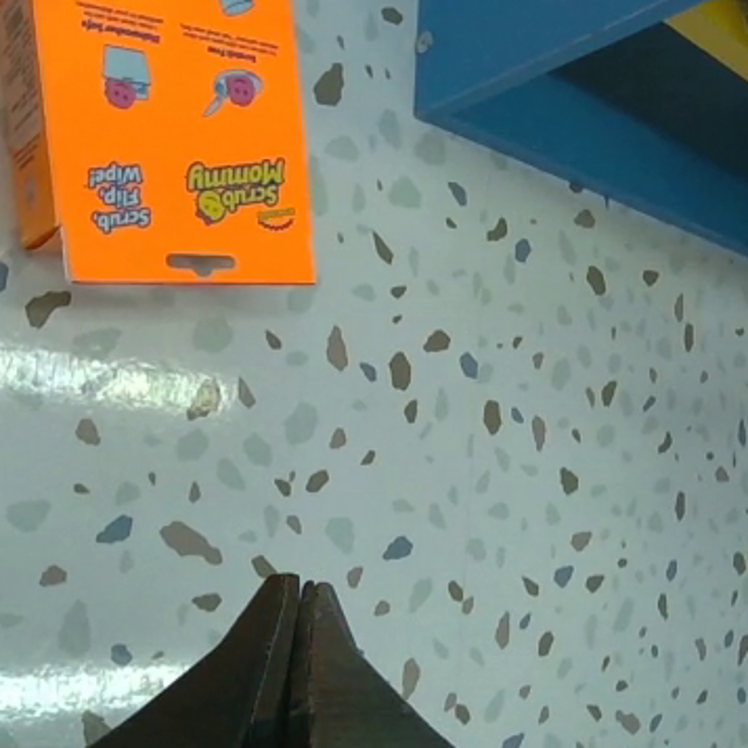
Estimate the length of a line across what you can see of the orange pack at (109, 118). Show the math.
Real size ~ 10.8 cm
Endpoints: (8, 128), (298, 102)
Size in the image = sqrt((298 - 8)**2 + (128 - 102)**2) = 291 px
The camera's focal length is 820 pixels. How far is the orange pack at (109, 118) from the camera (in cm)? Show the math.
Distance from the camera = focal length * real size / size in the image = 820 * 10.8 / 291 = 30.4 cm
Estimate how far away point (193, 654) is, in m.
0.339
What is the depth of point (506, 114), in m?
0.438
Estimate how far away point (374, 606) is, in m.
0.399
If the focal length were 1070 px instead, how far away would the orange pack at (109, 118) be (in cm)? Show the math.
Distance from the camera = focal length * real size / size in the image = 1070 * 10.8 / 291 = 39.7 cm
